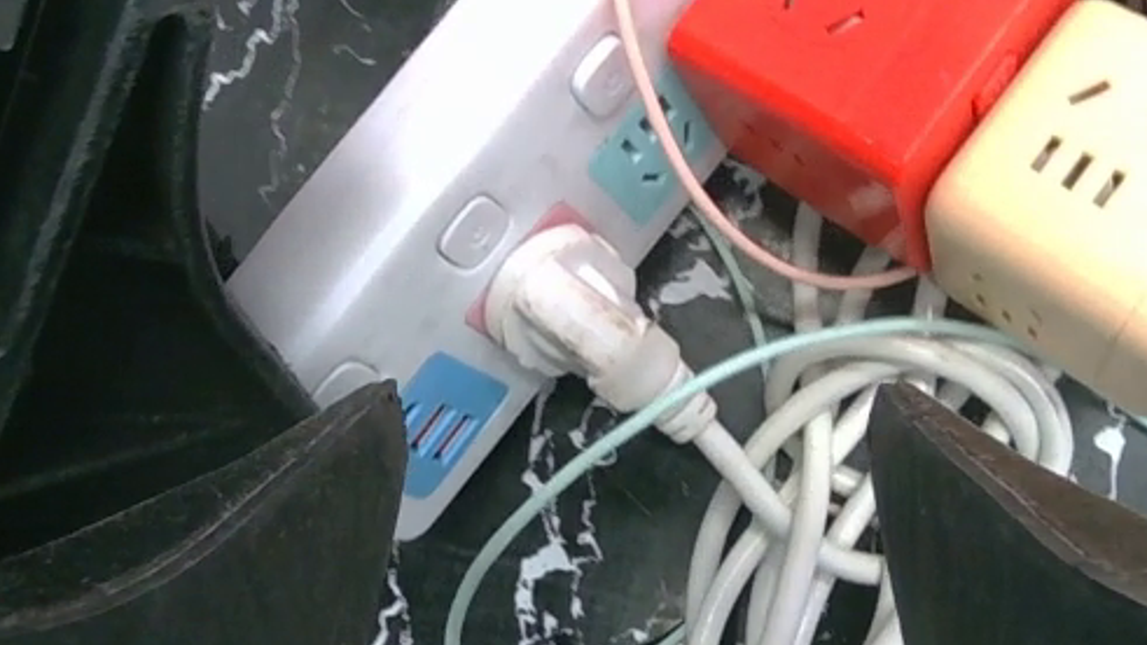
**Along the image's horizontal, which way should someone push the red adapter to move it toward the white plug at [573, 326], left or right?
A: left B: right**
A: left

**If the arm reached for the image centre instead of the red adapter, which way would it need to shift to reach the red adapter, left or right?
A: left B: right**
B: right

